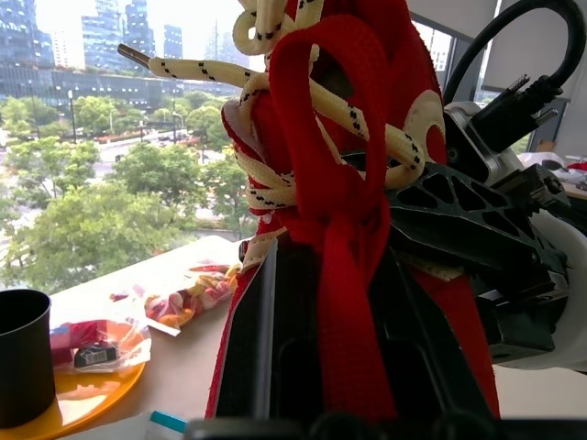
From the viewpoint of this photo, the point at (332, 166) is seven centimetres away.
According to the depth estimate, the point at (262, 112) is eight centimetres from the camera.
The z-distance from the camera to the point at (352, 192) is seven centimetres.
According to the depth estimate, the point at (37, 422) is thirty-three centimetres from the camera.
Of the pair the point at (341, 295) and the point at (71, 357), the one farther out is the point at (71, 357).
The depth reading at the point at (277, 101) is seven centimetres.
